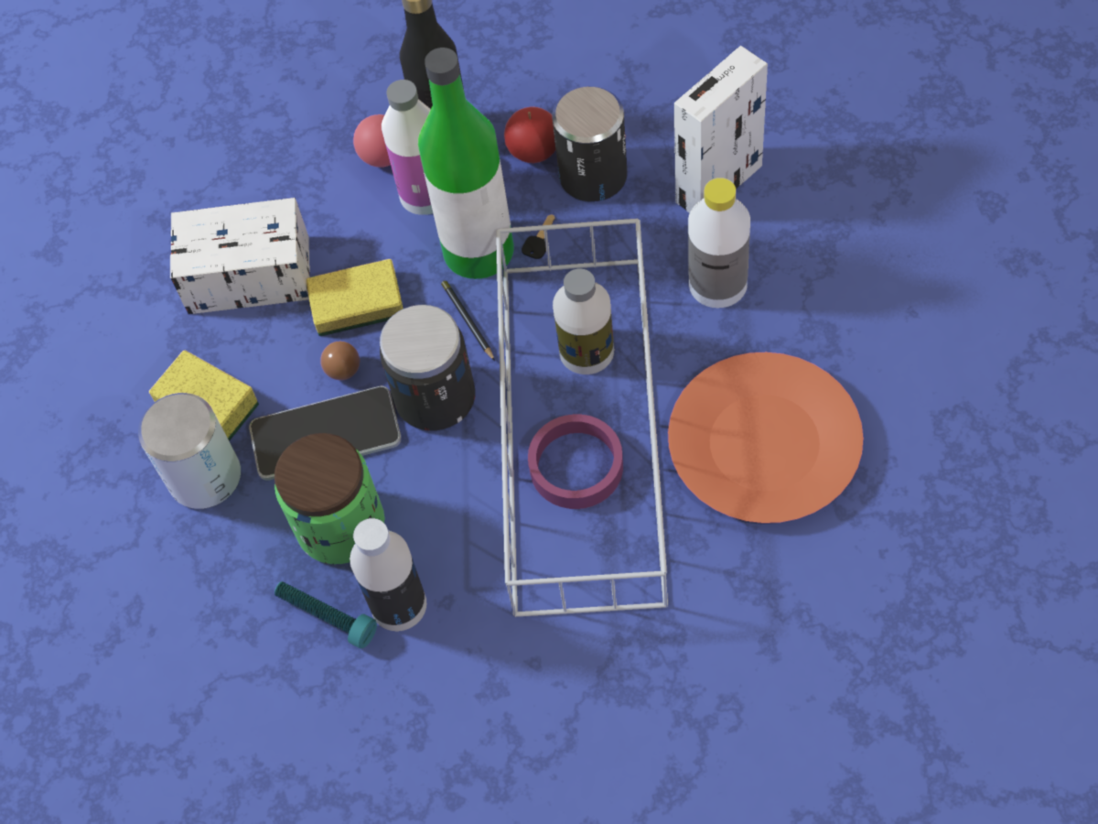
<question>Depth reading at the plate at pixel x=765, y=437 (metres)? Just the number.</question>
<answer>1.66</answer>
<question>Distance of the phone at pixel x=335, y=416 from the lens (metres)? Just the number.</question>
<answer>1.70</answer>
<question>Is the bottle at pixel x=387, y=576 nearer than 2 m to the camera or not? Return a boolean.</question>
<answer>true</answer>
<question>Check whether the distance from the camera to the box at pixel x=720, y=126 is below 0.8 m. Return a boolean.</question>
<answer>false</answer>
<question>the depth at the spot at pixel x=576, y=284 (metres)? Just the number.</question>
<answer>1.61</answer>
